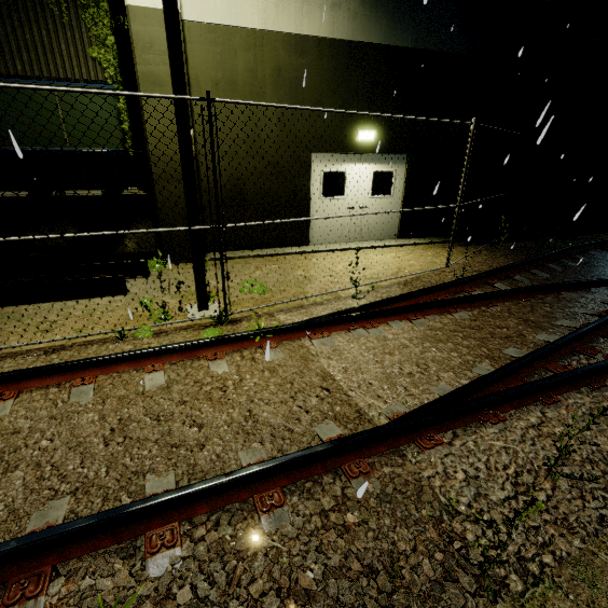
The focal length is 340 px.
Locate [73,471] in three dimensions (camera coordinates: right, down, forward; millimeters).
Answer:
(-1807, 1319, 2664)

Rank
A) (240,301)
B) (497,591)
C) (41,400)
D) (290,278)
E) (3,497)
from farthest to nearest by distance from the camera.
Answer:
(290,278)
(240,301)
(41,400)
(3,497)
(497,591)

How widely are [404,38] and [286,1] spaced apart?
3166 millimetres

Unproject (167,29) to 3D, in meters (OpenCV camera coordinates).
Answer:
(-1.69, -3.39, 4.28)

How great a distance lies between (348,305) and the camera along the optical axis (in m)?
5.94

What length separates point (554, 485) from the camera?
107 inches

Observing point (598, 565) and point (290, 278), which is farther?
point (290, 278)

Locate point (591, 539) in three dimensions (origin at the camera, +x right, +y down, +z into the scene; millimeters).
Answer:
(1974, 1622, 2386)

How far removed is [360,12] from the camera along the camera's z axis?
328 inches

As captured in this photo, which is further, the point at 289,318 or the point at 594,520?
the point at 289,318

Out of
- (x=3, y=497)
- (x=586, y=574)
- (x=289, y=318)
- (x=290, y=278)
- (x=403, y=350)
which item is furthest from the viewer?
(x=290, y=278)

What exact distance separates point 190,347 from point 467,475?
10.3 ft

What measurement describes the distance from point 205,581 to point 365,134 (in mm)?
9788

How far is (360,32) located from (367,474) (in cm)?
988

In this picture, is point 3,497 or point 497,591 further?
point 3,497

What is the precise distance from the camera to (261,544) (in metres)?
2.18

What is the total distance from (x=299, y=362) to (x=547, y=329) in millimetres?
3727

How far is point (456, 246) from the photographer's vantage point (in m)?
10.7

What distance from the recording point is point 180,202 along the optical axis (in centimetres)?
808

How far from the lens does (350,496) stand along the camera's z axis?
8.21ft

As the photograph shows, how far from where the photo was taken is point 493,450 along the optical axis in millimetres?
2954

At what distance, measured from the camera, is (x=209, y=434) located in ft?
10.0

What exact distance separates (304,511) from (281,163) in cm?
837
